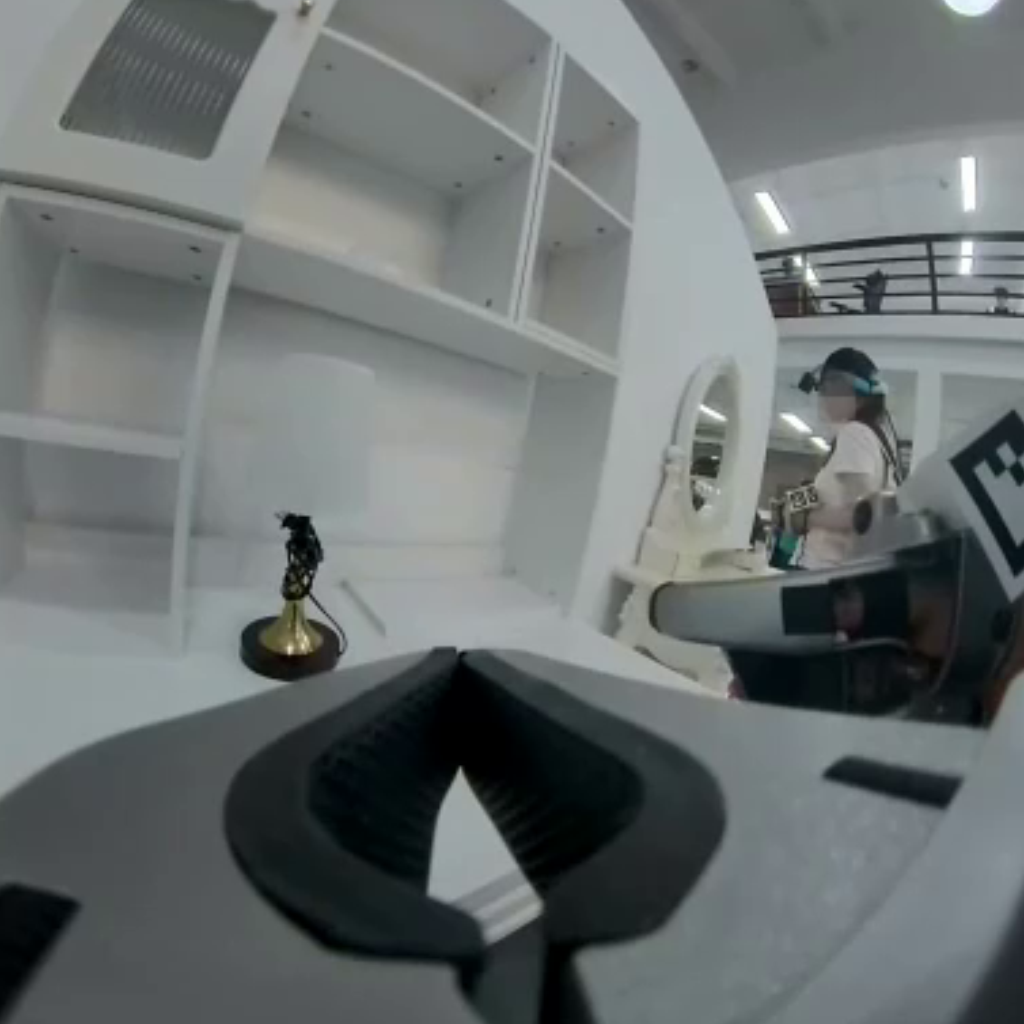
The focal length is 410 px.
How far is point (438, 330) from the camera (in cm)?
69.5
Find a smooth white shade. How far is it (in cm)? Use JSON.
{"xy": [319, 416], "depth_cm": 42.5}
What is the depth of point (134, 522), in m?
0.556
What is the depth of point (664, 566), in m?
1.285
